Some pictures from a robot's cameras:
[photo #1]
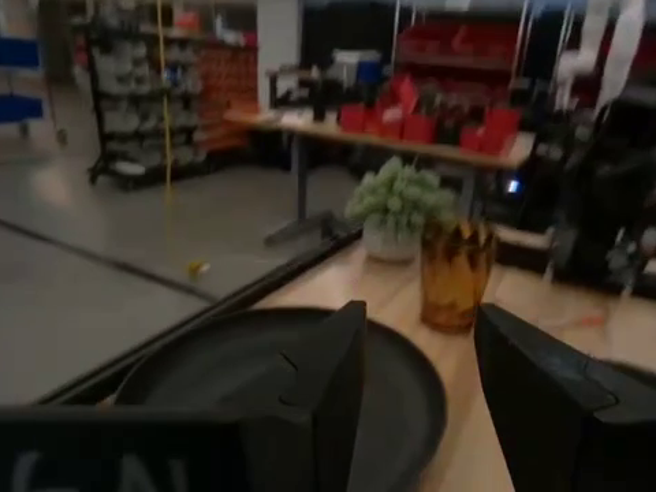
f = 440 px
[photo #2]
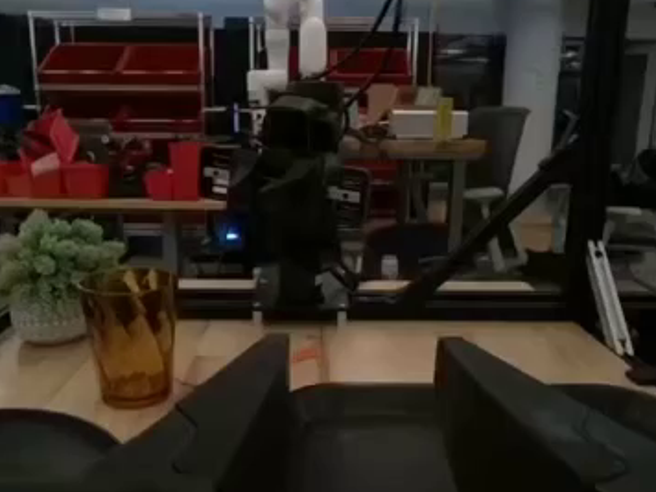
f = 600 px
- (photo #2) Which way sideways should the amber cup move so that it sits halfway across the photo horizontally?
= right
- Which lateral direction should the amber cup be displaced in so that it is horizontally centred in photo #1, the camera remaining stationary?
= left
